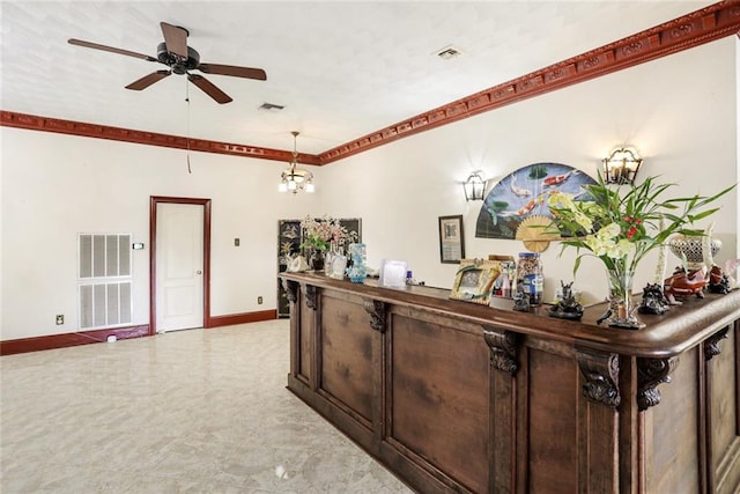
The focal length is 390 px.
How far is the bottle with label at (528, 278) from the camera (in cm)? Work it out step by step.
Edges: (530, 252), (530, 304)
Physical size ≈ 23.7 cm
Size in the image = 304 - 252 = 52 px
Distance from the camera = focal length · physical size / size in the image = 390 · 23.7 / 52 = 177.8 cm
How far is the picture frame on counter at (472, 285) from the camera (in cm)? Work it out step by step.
Edges: (482, 259), (471, 302)
Physical size ≈ 23.3 cm
Size in the image = √((482 - 471)² + (302 - 259)²) = 44 px
Distance from the camera = focal length · physical size / size in the image = 390 · 23.3 / 44 = 206.5 cm
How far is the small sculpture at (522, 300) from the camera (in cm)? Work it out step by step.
Edges: (521, 286), (521, 311)
Physical size ≈ 10.7 cm
Size in the image = 311 - 286 = 25 px
Distance from the camera = focal length · physical size / size in the image = 390 · 10.7 / 25 = 166.9 cm
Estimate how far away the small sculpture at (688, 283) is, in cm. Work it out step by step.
Edges: (663, 284), (707, 284)
Physical size ≈ 22.1 cm
Size in the image = 707 - 663 = 44 px
Distance from the camera = focal length · physical size / size in the image = 390 · 22.1 / 44 = 195.9 cm
